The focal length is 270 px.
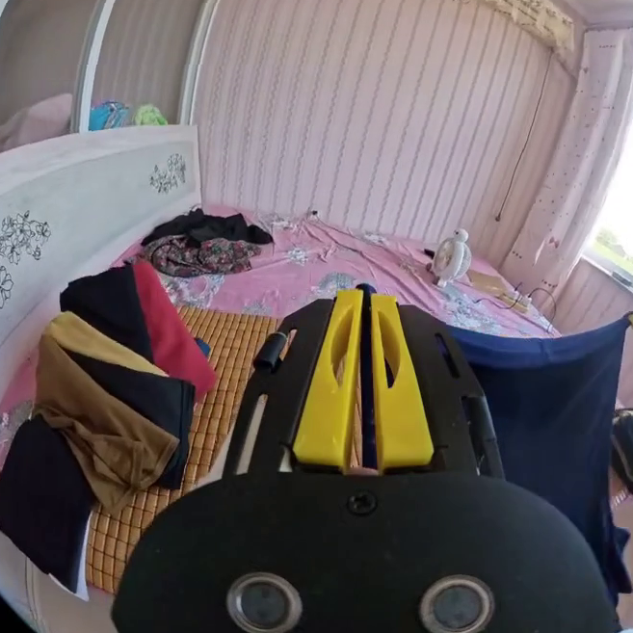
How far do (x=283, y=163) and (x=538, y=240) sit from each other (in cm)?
219.9

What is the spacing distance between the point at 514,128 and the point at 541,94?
0.459 metres

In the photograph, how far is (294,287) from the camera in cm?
126.8

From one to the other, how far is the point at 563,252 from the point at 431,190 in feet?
3.909

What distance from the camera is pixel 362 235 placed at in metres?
1.924

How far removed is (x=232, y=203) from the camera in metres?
2.019

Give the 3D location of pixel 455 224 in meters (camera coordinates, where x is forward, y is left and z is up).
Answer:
(2.020, -1.176, 0.786)

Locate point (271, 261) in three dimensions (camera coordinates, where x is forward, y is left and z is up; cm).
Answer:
(142.7, 24.7, 28.6)

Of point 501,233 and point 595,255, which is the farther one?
point 501,233

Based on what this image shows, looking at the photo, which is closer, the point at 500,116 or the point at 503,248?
the point at 500,116

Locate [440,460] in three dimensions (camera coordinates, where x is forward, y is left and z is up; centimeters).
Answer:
(5.7, -2.9, -3.7)

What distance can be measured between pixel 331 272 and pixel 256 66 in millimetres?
1556

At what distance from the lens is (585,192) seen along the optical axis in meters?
1.169

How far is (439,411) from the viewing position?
67mm

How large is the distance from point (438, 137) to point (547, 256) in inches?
51.83

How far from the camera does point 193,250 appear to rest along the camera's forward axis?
126.8 centimetres

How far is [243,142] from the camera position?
1730 millimetres

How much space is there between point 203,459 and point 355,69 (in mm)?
2224

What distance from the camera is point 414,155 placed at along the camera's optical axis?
172.0 centimetres

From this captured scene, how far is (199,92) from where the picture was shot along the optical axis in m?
1.455
